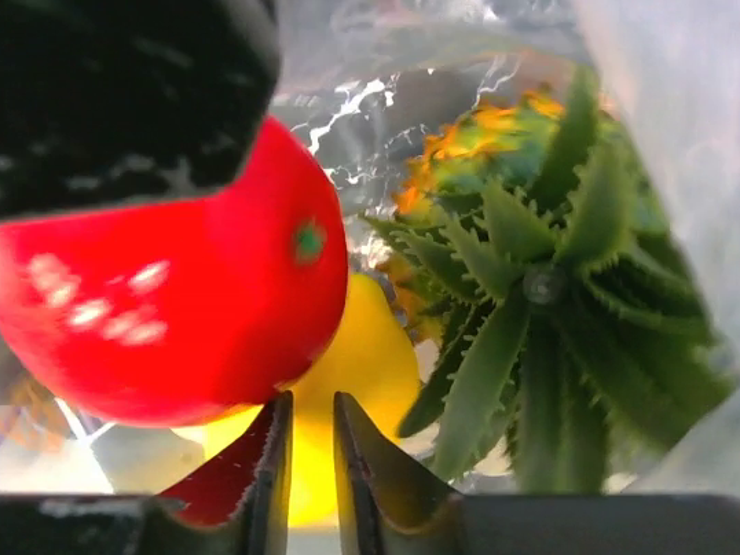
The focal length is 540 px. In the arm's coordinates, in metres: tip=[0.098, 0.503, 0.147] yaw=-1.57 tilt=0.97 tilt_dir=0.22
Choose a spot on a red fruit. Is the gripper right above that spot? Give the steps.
Red fruit: pixel (161, 315)
Going straight down, the gripper lands at: (390, 390)
Offset right in the picture ≈ -0.014 m
Offset up in the picture ≈ 0.020 m
Picture right, in the arm's axes = (cos(yaw), sin(yaw)) = (cos(-1.57), sin(-1.57)) = (0.001, -1.000)
Picture up, in the arm's axes = (-sin(yaw), cos(yaw)) = (1.000, 0.001)
Move = offset right × picture right + offset up × picture up = -0.014 × (0.001, -1.000) + 0.020 × (1.000, 0.001) = (0.020, 0.014) m
Target = tip + move = (0.098, 0.503) + (0.020, 0.014) = (0.118, 0.517) m
Length of the move = √(0.020² + 0.014²) = 0.024 m
Lined up (within 0.02 m)? 0.024 ≥ 0.02, so no
